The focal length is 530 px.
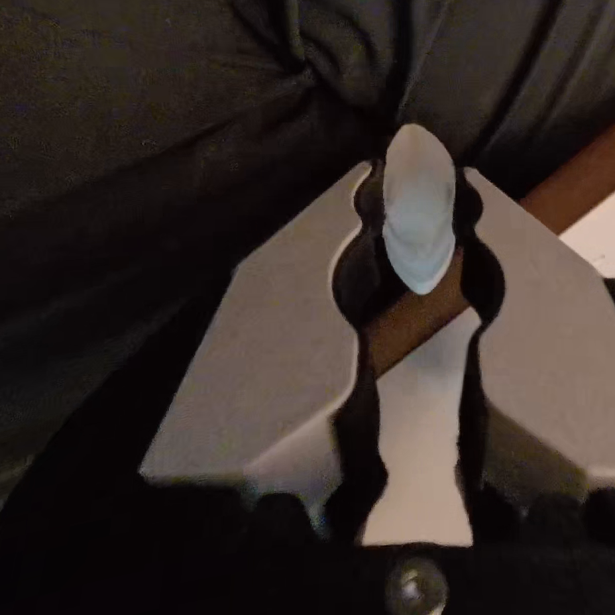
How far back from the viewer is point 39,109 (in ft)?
0.396

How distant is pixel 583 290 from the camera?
83 mm

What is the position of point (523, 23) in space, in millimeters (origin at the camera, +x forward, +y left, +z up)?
(111, -52, 69)

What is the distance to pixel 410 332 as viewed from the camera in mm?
148

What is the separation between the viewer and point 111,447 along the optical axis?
7.6cm

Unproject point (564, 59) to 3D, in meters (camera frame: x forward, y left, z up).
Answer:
(0.115, -0.065, 0.063)

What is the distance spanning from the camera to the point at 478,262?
10.0 cm

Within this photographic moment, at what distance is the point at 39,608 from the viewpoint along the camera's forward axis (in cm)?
6.4

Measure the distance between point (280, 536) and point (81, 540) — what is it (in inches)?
0.83

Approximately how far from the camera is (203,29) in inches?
4.44

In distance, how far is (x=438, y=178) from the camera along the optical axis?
126mm

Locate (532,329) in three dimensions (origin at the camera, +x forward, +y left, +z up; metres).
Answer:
(0.079, -0.036, -0.003)

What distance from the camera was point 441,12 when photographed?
0.108m
